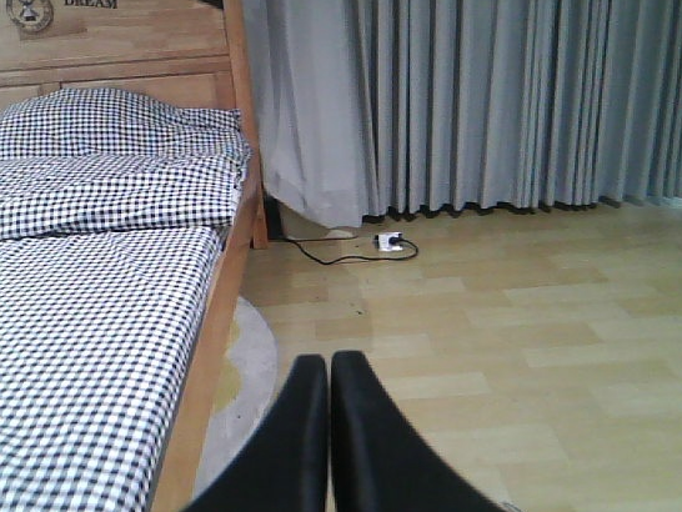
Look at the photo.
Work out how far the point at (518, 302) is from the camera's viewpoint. 6.6 feet
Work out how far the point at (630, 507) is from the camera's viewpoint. 3.9 feet
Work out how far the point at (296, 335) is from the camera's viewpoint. 6.2 feet
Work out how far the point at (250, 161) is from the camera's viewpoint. 7.2 feet
